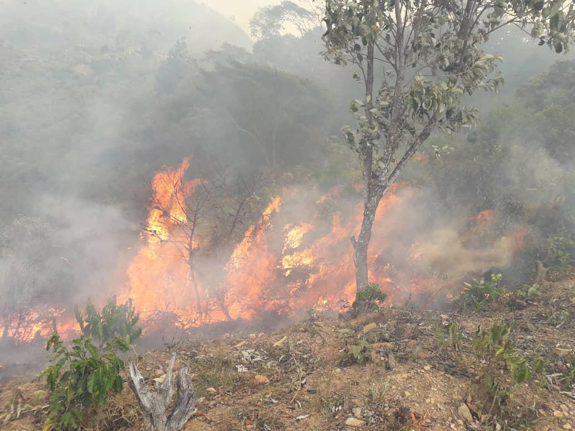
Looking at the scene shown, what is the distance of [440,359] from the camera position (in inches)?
164

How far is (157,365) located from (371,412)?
3.08 meters

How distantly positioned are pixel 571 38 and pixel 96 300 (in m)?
14.2

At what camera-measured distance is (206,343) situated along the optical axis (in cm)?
597

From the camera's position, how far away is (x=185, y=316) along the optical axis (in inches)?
398

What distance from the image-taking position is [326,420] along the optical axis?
330 cm

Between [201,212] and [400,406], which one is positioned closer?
[400,406]

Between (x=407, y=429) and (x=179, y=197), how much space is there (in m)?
12.9

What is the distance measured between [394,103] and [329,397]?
645 cm

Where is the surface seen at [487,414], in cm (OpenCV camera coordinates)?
(194, 193, 321)

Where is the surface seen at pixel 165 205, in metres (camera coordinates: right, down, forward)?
(-5.15, -0.44, 13.98)

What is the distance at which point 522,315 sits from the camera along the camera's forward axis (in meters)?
5.65

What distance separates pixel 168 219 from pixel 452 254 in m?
10.5

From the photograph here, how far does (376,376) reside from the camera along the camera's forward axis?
3916mm

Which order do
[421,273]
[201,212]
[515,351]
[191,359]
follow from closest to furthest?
[515,351]
[191,359]
[421,273]
[201,212]

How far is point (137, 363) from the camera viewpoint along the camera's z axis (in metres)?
4.58

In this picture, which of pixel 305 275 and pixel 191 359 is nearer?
pixel 191 359

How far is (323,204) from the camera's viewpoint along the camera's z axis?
1451 centimetres

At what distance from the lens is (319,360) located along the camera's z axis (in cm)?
471

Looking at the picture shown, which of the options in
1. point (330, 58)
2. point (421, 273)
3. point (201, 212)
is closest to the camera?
point (330, 58)

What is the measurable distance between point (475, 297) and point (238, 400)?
5.48 metres

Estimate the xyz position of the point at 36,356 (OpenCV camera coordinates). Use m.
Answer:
(-6.39, 3.58, 8.41)

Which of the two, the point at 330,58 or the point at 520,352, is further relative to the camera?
the point at 330,58
